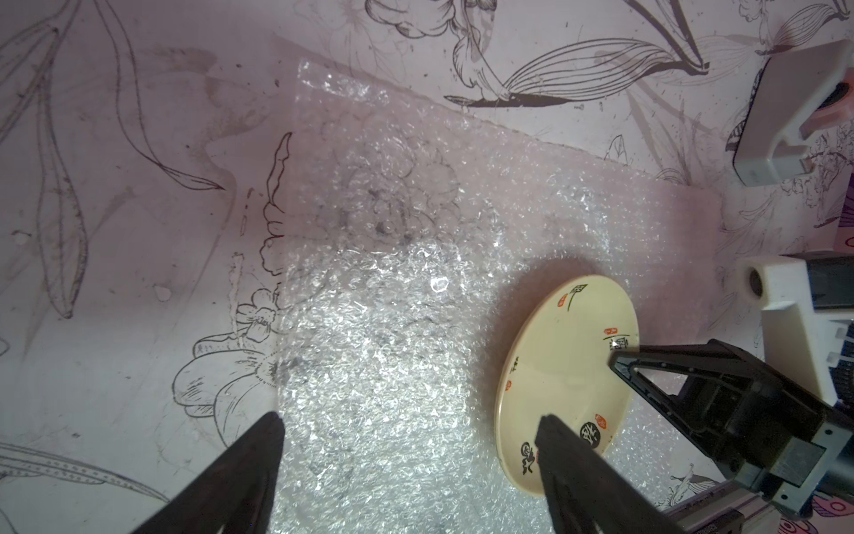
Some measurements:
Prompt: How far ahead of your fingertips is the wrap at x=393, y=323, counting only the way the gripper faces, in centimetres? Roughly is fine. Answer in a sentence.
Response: The forward offset of the wrap at x=393, y=323 from the gripper's fingertips along the gripper's pointing direction is 7 cm.

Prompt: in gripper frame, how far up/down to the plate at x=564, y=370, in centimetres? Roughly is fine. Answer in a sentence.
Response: For the arm to point straight at the plate at x=564, y=370, its up/down shift in the gripper's own frame is 9 cm down.

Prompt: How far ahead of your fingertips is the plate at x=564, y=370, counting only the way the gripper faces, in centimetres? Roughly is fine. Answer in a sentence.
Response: The forward offset of the plate at x=564, y=370 from the gripper's fingertips along the gripper's pointing direction is 11 cm.

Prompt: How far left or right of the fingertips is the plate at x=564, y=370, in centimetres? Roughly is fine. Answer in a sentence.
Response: Compared with the fingertips, the plate at x=564, y=370 sits off to the side by 12 cm to the right.

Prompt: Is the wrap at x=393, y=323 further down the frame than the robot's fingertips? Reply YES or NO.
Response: NO.

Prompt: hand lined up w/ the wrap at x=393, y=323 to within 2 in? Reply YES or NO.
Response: YES

